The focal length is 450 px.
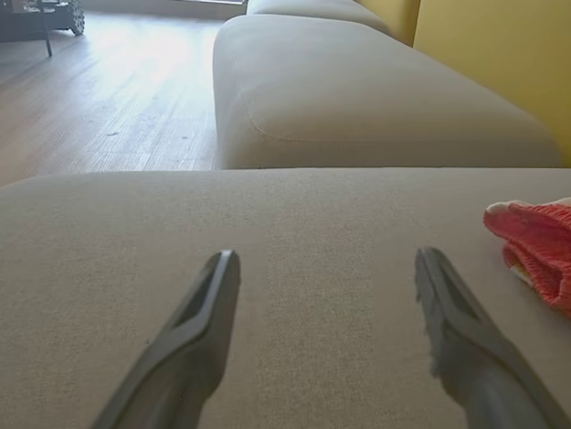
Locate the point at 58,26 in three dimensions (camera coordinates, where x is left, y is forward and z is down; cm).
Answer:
(132.4, 271.6, -110.2)

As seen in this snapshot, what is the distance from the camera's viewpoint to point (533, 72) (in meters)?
0.884

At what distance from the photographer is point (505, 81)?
0.985 meters

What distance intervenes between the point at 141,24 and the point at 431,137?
305.7 centimetres

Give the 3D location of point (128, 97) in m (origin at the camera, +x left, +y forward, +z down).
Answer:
(0.625, 1.852, -0.469)

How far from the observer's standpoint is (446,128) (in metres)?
0.705

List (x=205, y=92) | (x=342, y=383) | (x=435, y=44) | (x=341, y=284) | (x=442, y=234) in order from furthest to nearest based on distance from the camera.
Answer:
1. (x=205, y=92)
2. (x=435, y=44)
3. (x=442, y=234)
4. (x=341, y=284)
5. (x=342, y=383)

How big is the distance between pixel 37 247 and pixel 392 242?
10.37 inches

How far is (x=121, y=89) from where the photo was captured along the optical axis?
6.328 ft

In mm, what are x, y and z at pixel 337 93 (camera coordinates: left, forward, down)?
(-91, 769, -208)

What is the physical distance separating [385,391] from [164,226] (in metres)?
0.213

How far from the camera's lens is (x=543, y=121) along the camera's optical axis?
841 mm

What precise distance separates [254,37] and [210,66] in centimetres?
124.4

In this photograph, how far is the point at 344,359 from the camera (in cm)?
24.3

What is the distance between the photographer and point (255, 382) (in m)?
0.231

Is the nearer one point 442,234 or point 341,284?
point 341,284

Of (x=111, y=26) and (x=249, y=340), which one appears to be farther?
(x=111, y=26)

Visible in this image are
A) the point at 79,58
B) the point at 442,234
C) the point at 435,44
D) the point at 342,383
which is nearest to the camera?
the point at 342,383

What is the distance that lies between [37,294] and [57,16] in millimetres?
2919

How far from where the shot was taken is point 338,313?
0.273 metres

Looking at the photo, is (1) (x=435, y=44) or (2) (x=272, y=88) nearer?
(2) (x=272, y=88)

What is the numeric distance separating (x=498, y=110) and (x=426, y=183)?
0.444 meters

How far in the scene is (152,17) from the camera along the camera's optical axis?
11.294ft
